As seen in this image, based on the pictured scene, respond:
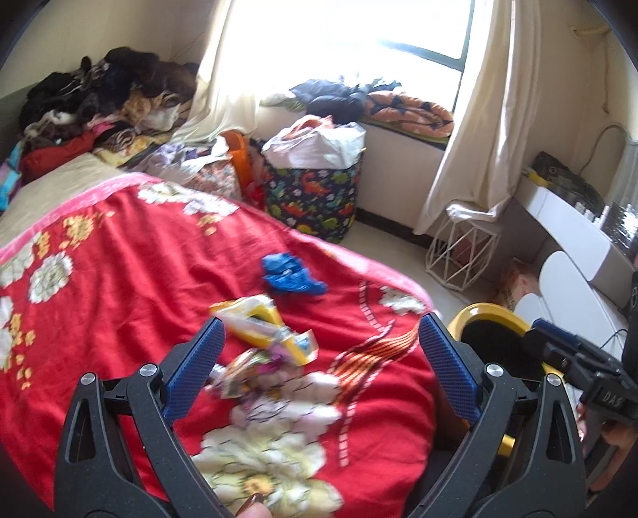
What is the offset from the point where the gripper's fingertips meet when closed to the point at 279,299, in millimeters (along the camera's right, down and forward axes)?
(-49, 23, 177)

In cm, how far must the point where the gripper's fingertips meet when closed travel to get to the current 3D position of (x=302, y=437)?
13.3

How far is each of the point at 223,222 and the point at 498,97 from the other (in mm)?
1338

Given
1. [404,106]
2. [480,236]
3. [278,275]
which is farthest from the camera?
[404,106]

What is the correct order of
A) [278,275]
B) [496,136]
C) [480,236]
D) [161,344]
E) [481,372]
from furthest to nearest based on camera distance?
[480,236] > [496,136] > [278,275] > [161,344] > [481,372]

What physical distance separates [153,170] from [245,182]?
647mm

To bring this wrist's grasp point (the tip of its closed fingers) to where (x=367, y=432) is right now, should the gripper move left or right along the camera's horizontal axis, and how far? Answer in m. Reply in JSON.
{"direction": "right", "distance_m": 0.047}

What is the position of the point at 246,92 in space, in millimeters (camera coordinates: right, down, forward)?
(-486, -1090, 1349)

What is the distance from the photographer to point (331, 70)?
1.44 metres

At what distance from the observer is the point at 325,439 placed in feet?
0.57

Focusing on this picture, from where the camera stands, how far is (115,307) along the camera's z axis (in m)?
0.21

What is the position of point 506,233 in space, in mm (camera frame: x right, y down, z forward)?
(1130, -124, 1158)

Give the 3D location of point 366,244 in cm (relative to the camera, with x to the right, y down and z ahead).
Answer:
(28.2, -5.9, 144.0)

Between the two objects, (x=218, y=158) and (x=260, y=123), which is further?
(x=260, y=123)

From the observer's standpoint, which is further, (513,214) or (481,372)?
(513,214)

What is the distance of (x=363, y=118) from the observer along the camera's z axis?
1.29m

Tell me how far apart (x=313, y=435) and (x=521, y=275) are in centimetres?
128.0

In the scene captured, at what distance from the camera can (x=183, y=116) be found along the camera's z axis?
4.199ft

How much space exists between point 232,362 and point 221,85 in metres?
1.69

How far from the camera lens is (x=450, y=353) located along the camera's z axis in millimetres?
79

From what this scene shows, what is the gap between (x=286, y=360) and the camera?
0.22 meters

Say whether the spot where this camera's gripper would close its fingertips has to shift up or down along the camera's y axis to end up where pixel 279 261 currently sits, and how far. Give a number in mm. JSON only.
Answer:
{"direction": "up", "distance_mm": 24}

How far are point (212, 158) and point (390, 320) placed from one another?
126.9 cm

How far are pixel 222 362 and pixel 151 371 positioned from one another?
6.30 inches

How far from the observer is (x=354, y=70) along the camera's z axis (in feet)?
4.82

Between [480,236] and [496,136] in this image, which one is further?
[480,236]

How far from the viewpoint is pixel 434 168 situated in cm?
126.5
